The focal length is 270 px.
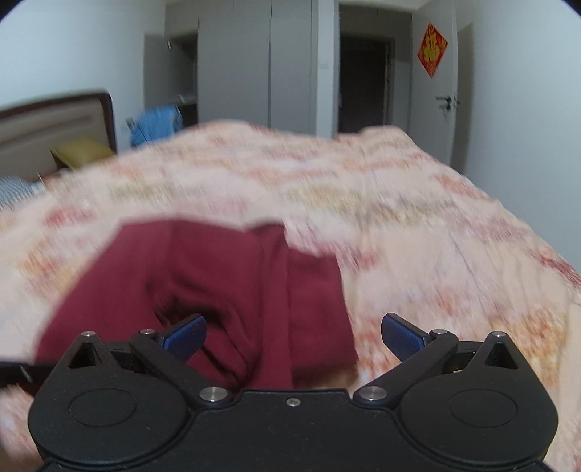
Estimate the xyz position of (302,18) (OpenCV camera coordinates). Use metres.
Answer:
(0.088, -2.374, 2.041)

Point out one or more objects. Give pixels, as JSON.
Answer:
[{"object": "quilt", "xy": [236, 283]}]

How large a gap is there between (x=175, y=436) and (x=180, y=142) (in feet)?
5.085

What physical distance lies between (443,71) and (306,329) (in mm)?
2439

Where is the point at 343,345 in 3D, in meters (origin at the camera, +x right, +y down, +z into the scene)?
(0.036, 0.070, 0.191)

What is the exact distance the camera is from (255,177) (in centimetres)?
67.2

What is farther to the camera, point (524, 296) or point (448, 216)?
point (448, 216)

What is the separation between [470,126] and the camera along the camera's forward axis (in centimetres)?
189.0

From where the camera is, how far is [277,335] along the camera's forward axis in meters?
0.185

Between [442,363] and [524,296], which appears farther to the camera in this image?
[524,296]

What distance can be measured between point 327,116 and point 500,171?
176.3 centimetres

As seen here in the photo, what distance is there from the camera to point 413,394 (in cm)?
5.3

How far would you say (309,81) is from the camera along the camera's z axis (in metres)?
2.395

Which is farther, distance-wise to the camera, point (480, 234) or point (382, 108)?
point (382, 108)

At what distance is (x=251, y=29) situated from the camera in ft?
7.019

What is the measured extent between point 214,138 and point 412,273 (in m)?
1.383

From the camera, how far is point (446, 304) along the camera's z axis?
250 millimetres

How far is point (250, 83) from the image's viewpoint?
244.3 cm
